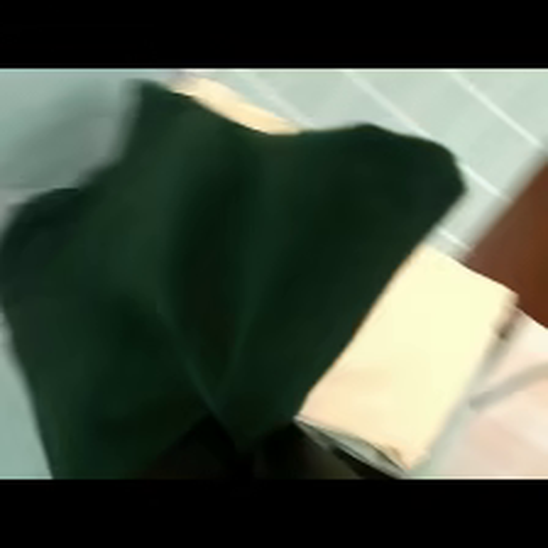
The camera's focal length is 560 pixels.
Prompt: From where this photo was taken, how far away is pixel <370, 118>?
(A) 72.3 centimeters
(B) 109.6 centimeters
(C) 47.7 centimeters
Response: C

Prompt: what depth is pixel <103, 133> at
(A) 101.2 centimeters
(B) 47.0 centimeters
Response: B

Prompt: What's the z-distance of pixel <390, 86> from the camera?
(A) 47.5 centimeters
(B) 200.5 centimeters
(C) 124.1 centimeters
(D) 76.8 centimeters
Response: A

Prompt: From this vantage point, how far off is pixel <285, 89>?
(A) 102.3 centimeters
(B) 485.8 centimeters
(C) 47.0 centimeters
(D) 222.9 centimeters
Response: C

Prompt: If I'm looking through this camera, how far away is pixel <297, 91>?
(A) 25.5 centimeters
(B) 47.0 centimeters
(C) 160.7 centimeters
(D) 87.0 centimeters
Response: B

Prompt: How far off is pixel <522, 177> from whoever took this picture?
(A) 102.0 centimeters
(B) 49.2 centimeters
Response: B

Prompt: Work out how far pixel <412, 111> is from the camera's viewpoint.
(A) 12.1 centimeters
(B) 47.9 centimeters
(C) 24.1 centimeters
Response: B

